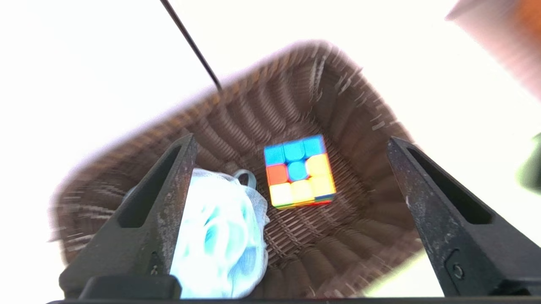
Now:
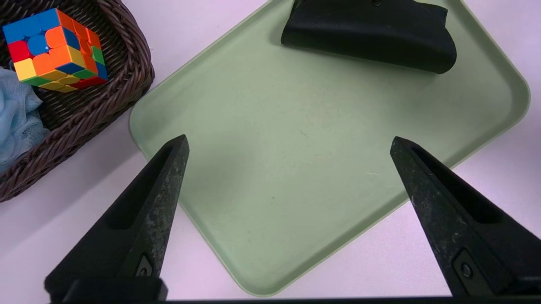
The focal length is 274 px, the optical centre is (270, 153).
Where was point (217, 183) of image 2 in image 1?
out of view
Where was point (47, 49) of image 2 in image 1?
[306, 176]
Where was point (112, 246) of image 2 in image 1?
on the gripper
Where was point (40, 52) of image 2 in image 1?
[299, 178]
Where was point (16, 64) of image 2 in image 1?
[272, 187]
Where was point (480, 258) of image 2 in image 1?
on the gripper
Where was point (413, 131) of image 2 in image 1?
out of view
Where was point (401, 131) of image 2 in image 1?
out of view
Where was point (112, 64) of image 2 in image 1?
hidden
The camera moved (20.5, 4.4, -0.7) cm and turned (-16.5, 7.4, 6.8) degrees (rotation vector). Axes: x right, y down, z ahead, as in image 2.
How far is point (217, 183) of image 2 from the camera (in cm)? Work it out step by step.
Match in image 1: out of view, so can't triangulate
Estimated depth ≈ 31.7 cm
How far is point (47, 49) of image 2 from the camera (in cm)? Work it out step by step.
Match in image 1: (306, 176)
Lens distortion: small
Corrected for the turn = (306, 176) rotated by (16.5, -7.4, -6.8) degrees = (268, 94)
Parallax in x = 268 - 47 = 221 px
Pixels from centre = 268 - 270 = -2 px
Depth = (focal length * move right - pixels from centre * move ahead) / parallax = (274 * 20.5 - (-2) * (-0.7)) / 221 = (5617 - 1.4) / 221 = 5615.6 / 221 = 25.4 cm
